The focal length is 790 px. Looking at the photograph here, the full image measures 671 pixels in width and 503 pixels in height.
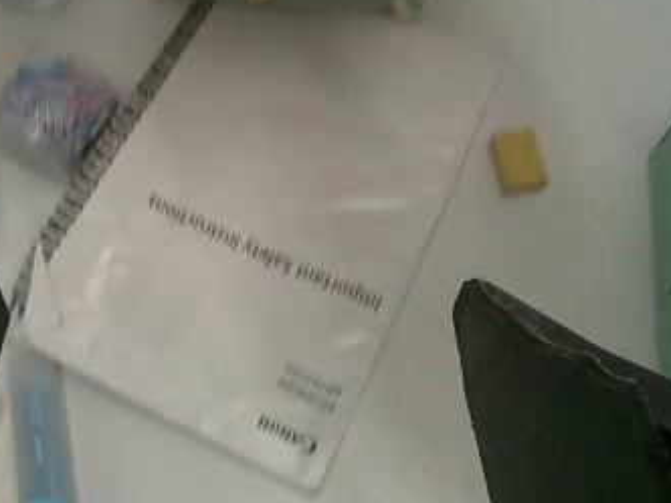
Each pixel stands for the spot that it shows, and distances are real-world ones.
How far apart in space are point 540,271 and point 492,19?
0.504 feet

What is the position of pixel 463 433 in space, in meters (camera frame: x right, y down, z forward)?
(0.060, 0.085, 0.385)

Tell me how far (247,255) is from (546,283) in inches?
5.97

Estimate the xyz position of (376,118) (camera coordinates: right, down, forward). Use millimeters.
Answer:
(22, -74, 438)

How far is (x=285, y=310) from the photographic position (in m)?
0.402

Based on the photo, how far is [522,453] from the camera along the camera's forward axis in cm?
11.9

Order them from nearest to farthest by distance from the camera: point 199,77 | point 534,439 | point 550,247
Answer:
point 534,439 → point 550,247 → point 199,77

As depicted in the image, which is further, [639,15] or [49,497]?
[639,15]

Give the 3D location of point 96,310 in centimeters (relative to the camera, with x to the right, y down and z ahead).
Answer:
(-12.0, 2.9, 39.1)

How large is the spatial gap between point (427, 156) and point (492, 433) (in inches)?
12.14

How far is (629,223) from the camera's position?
41.9cm

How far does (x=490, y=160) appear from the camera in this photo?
433mm

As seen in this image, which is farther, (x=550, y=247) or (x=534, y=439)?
(x=550, y=247)

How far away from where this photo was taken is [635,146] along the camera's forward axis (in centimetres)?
43.3

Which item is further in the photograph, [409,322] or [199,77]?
[199,77]

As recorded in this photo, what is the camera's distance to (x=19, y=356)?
402mm

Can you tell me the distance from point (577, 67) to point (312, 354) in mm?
219

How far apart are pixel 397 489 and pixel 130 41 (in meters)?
0.296

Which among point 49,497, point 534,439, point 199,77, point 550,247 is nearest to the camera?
point 534,439

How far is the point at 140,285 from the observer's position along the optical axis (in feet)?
1.310

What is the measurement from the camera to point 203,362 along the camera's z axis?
39.1 centimetres

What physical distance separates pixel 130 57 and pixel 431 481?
0.954 ft

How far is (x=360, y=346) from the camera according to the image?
15.61 inches
